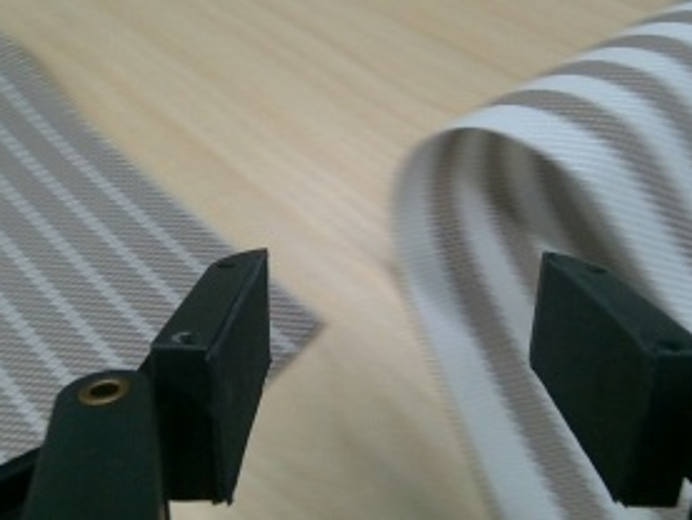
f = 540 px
* **distance camera to the point at (188, 456):** 7.1 centimetres.
* **est. distance the point at (233, 146) to the point at (188, 456):** 16.0 centimetres.
* **the point at (233, 146) vs the point at (653, 271) nearer:** The point at (653, 271).
* **nearer of the point at (525, 388) and the point at (658, 326):** The point at (658, 326).
* **estimated 3D distance, the point at (658, 326) to the point at (326, 346):** 10.8 centimetres.
* **Euclidean distance the point at (358, 278) to the point at (653, 271):** 9.2 centimetres.
* **sensor-to-point at (326, 346) distance:** 16.9 centimetres.
